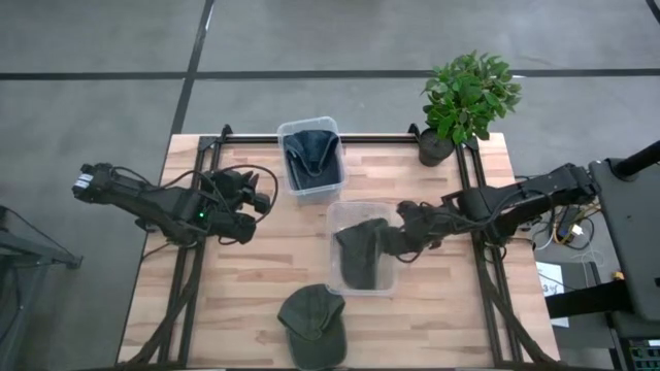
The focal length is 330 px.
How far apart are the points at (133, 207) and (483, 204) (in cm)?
78.8
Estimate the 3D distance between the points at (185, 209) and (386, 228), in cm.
41.4
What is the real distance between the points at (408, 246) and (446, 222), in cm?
12.4
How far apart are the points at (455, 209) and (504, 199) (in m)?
0.095
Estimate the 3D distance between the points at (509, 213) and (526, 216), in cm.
4.8
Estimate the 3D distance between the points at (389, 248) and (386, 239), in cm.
2.1
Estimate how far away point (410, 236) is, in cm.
73.9
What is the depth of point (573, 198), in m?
0.667
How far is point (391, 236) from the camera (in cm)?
70.3
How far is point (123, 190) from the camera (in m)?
0.653
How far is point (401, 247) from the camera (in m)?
0.704
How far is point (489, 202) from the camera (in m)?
0.635
